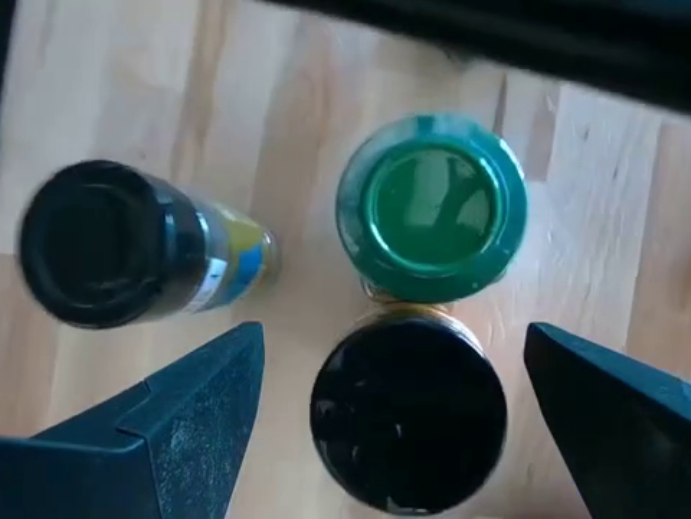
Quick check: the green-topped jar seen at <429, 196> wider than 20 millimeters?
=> yes
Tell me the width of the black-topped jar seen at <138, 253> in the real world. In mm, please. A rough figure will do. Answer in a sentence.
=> A gripper closing on the black-topped jar seen at <138, 253> needs an opening of about 40 millimeters.
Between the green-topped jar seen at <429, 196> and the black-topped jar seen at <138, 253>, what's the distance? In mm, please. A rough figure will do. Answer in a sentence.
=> The segment joining the green-topped jar seen at <429, 196> and the black-topped jar seen at <138, 253> has a length of 74 millimeters.
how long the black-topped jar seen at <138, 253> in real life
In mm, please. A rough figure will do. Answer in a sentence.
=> Based on the photo, the length of the black-topped jar seen at <138, 253> is estimated at 68 millimeters.
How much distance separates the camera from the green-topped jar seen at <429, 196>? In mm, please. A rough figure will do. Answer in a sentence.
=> The camera's distance to the green-topped jar seen at <429, 196> comes out to 107 millimeters.
